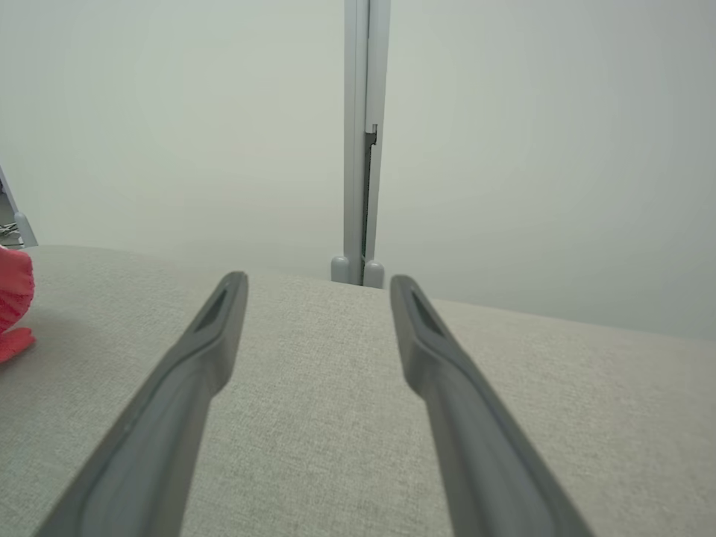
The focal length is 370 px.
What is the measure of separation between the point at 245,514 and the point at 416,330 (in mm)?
178

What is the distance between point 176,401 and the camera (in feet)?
0.207

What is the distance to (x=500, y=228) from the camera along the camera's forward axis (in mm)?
627

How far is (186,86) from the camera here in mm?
637

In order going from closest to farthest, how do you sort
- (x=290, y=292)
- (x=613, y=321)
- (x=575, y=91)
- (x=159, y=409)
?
(x=159, y=409)
(x=290, y=292)
(x=575, y=91)
(x=613, y=321)

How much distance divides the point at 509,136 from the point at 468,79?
104mm

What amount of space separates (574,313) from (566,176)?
0.812ft

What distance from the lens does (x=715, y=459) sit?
0.245 metres

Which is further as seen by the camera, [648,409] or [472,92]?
[472,92]

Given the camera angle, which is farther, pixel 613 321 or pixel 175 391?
pixel 613 321

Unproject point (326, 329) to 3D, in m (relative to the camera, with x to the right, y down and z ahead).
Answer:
(-0.031, 0.057, 0.341)

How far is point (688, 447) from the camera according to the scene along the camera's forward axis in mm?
252

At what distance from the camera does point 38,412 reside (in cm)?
23.9

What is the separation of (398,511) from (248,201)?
25.07 inches

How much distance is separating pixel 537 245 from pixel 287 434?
21.11 inches

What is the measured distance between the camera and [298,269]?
2.532 feet

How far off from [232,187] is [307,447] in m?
0.603

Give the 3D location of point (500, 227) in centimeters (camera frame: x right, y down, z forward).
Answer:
(23.3, -6.8, 62.5)

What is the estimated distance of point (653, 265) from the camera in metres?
0.594

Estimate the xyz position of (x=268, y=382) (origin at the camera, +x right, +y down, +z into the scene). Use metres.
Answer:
(-0.069, 0.088, 0.275)

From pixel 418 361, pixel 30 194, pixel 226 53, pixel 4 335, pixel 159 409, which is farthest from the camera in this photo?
pixel 30 194

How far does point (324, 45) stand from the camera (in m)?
0.555

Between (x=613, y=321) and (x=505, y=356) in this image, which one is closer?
(x=505, y=356)
